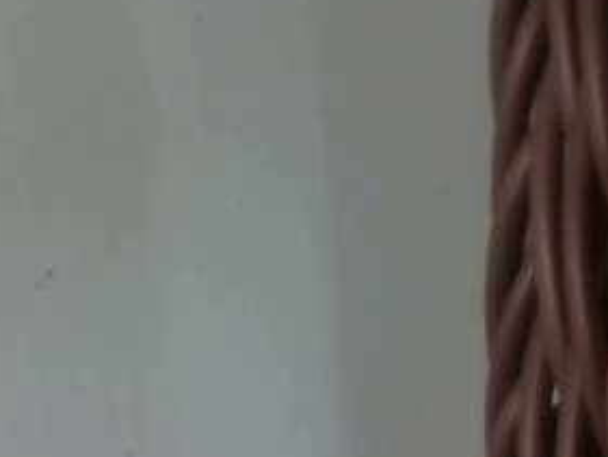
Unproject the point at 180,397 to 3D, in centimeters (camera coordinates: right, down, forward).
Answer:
(-2.3, 3.1, 24.3)

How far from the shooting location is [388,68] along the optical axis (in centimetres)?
26.3

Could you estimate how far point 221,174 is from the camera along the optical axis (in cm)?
24.5

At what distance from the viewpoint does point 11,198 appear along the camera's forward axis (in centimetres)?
22.4

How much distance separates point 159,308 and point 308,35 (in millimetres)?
59

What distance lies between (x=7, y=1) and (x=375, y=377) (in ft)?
0.339

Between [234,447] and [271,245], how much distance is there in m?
0.039

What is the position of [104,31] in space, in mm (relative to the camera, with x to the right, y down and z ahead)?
(-35, -34, 231)

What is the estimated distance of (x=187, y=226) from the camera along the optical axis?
0.242 m

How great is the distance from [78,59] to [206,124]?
0.027 meters

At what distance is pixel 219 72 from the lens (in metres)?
0.243

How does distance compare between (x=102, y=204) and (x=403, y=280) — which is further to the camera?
(x=403, y=280)

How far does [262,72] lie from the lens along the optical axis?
9.77 inches

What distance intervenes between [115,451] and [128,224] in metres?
0.041

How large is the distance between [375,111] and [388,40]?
0.55 inches

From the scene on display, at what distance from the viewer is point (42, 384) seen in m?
0.229

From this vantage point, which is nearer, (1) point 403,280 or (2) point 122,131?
(2) point 122,131

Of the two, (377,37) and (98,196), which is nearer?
(98,196)

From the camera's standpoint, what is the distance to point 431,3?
0.876 ft

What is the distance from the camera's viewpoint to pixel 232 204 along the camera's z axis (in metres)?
0.247

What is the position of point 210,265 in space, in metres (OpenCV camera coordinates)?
(-0.017, 0.007, 0.245)
